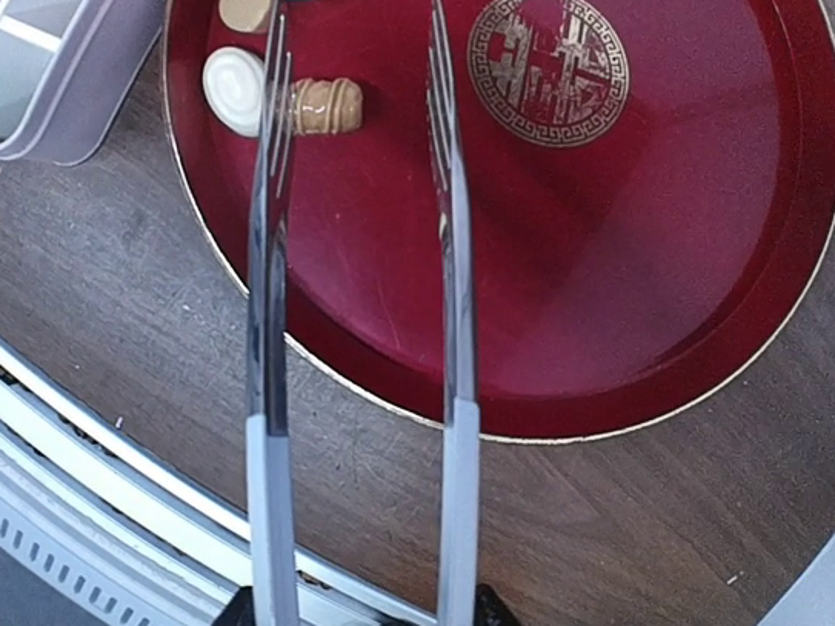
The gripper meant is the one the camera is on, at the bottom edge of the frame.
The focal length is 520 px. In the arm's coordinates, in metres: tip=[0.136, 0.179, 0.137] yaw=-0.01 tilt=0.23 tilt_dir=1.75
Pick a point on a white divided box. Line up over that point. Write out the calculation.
White divided box: at (19, 57)
Where the gripper would land: (376, 400)
Offset right in the image ≈ -0.141 m
Offset up in the image ≈ 0.154 m
Image right, in the arm's axes = (cos(yaw), sin(yaw)) = (cos(-0.01), sin(-0.01)) = (1.000, -0.010)
Image up, in the arm's axes = (-sin(yaw), cos(yaw)) = (0.010, 1.000)
Move = offset right × image right + offset up × image up = -0.141 × (1.000, -0.010) + 0.154 × (0.010, 1.000) = (-0.139, 0.155) m
Target = tip + move = (0.136, 0.179) + (-0.139, 0.155) = (-0.003, 0.334) m
Length of the move = √((-0.139)² + 0.155²) = 0.208 m
Lined up before moving (within 0.02 m)? 0.208 ≥ 0.02, so no
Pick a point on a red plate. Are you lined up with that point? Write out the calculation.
Red plate: at (651, 109)
Where the gripper would land: (376, 400)
Offset right in the image ≈ 0.120 m
Offset up in the image ≈ 0.125 m
Image right, in the arm's axes = (cos(yaw), sin(yaw)) = (cos(-0.01), sin(-0.01)) = (1.000, -0.010)
Image up, in the arm's axes = (-sin(yaw), cos(yaw)) = (0.010, 1.000)
Move = offset right × image right + offset up × image up = 0.120 × (1.000, -0.010) + 0.125 × (0.010, 1.000) = (0.121, 0.124) m
Target = tip + move = (0.136, 0.179) + (0.121, 0.124) = (0.257, 0.303) m
Length of the move = √(0.121² + 0.124²) = 0.173 m
Lined up (within 0.02 m)? 0.173 ≥ 0.02, so no
